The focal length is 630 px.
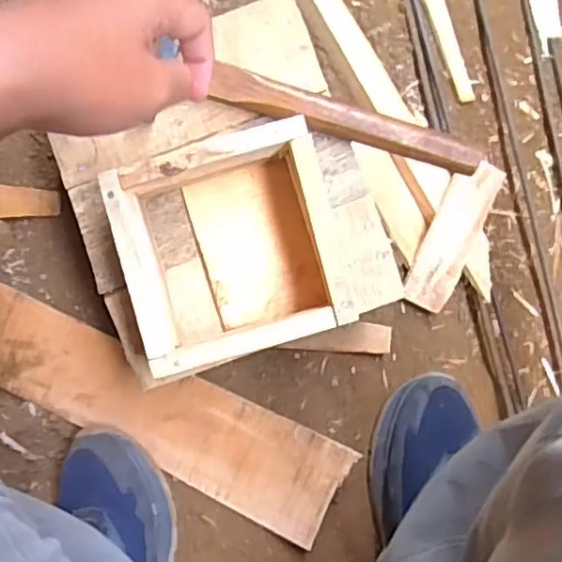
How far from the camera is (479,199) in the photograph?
63.0cm

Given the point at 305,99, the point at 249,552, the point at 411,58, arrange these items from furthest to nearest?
the point at 411,58 → the point at 249,552 → the point at 305,99

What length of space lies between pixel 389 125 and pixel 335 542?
37.7 cm

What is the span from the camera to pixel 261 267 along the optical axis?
0.509m

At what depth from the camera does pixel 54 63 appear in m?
0.231

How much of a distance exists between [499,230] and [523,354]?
0.134 metres

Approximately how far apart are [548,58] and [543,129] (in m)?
0.083

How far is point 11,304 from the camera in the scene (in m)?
0.614

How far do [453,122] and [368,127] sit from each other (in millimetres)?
224

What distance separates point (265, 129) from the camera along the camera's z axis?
0.448 meters

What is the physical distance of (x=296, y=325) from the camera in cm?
45.3

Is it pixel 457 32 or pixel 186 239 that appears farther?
pixel 457 32

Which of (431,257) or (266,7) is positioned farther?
(431,257)

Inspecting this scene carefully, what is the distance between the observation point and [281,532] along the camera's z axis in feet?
1.871

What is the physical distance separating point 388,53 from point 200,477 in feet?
1.516

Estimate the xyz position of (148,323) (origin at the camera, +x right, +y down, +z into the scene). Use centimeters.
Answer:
(-9.6, 3.1, 45.6)

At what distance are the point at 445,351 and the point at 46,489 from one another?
43.9 centimetres

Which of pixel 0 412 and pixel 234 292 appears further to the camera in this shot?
pixel 0 412

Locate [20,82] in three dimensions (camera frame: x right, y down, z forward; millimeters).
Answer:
(-93, -71, 221)

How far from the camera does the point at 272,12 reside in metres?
0.515

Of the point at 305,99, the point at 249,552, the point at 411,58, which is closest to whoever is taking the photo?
the point at 305,99

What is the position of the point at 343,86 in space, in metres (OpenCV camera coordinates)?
(0.061, -0.191, 0.625)

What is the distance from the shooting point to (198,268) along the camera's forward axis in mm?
515
